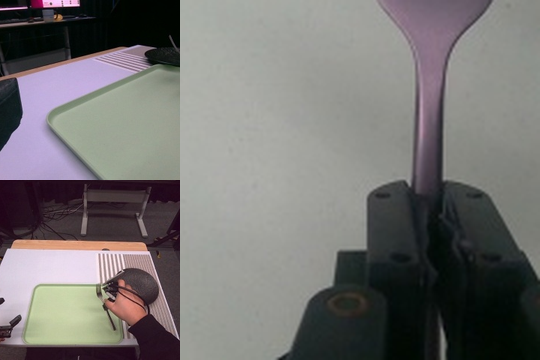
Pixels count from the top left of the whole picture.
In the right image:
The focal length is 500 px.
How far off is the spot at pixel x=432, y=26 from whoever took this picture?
The spot at pixel x=432, y=26 sits about 0.091 m away.

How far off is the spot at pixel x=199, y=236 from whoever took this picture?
The spot at pixel x=199, y=236 sits about 0.180 m away.

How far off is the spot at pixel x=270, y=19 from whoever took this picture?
The spot at pixel x=270, y=19 sits about 0.172 m away.

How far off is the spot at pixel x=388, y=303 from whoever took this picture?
The spot at pixel x=388, y=303 sits about 0.073 m away.

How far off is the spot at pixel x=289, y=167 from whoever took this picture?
The spot at pixel x=289, y=167 sits about 0.171 m away.

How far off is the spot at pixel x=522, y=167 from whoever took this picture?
The spot at pixel x=522, y=167 sits about 0.152 m away.

